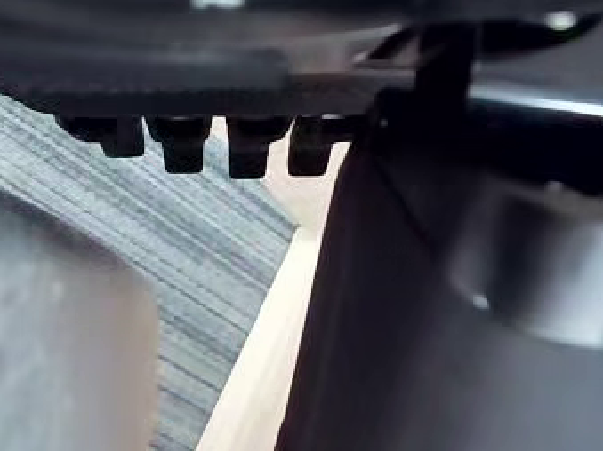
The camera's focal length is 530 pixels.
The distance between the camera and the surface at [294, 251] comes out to 62.6 cm.
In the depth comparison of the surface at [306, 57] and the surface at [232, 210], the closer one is the surface at [306, 57].
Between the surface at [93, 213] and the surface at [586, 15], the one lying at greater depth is the surface at [93, 213].
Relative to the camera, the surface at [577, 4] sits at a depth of 6.1 cm.
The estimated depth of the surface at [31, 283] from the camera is 6.9 cm.
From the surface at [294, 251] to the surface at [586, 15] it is 56.8 cm.
